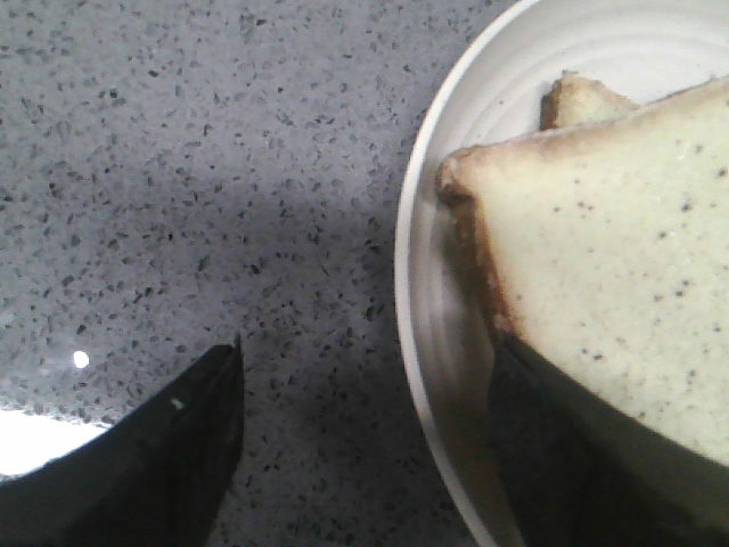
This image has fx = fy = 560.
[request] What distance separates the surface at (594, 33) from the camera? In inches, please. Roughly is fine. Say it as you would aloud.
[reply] seven inches
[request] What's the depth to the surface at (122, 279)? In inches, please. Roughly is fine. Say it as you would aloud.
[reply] six inches
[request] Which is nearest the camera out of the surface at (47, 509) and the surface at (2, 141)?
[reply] the surface at (47, 509)
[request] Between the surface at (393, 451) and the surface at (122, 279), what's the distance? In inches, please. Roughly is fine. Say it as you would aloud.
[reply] three inches
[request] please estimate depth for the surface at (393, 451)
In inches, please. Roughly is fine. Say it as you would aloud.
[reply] six inches
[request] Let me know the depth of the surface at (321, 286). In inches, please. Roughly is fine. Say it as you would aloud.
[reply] six inches
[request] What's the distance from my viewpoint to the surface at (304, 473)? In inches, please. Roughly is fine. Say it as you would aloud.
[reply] six inches
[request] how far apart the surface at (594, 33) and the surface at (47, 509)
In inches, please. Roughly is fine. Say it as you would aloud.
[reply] seven inches
